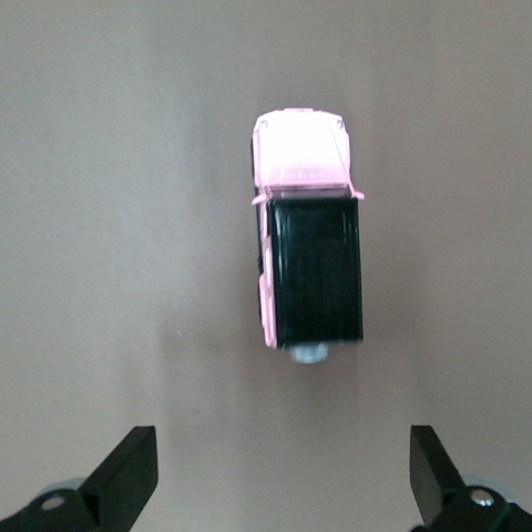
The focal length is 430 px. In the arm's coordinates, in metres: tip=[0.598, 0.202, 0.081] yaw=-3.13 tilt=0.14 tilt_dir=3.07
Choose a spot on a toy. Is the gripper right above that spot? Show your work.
Toy: at (306, 198)
Going straight down, the gripper lands at: (272, 362)
Error right in the picture ≈ 0.012 m
Error up in the picture ≈ 0.090 m
Picture right, in the arm's axes = (cos(yaw), sin(yaw)) = (cos(-3.13), sin(-3.13)) = (-1.000, -0.012)
Picture up, in the arm's axes = (-sin(yaw), cos(yaw)) = (0.012, -1.000)
Move = error right × picture right + error up × picture up = 0.012 × (-1.000, -0.012) + 0.090 × (0.012, -1.000) = (-0.011, -0.090) m
New position = tip + move = (0.598, 0.202) + (-0.011, -0.090) = (0.587, 0.112) m
Distance to move = √((-0.011)² + (-0.090)²) = 0.091 m
Lined up (within 0.02 m)? 0.091 ≥ 0.02, so no
